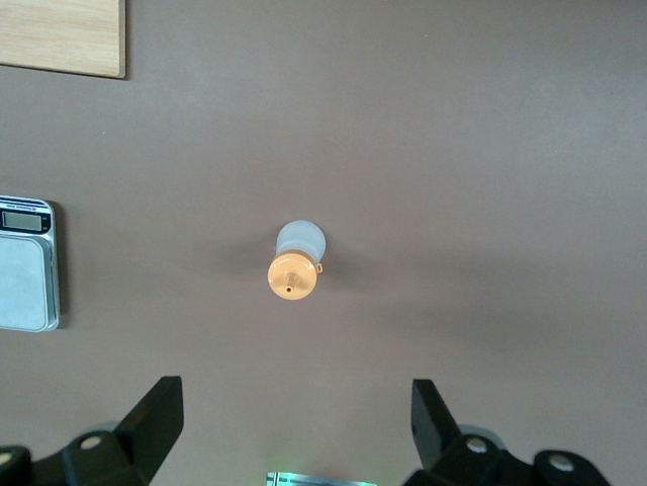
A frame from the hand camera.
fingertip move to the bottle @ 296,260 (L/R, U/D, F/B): Left 18 millimeters, up 13 millimeters, forward 256 millimeters.
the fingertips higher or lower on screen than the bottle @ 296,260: Lower.
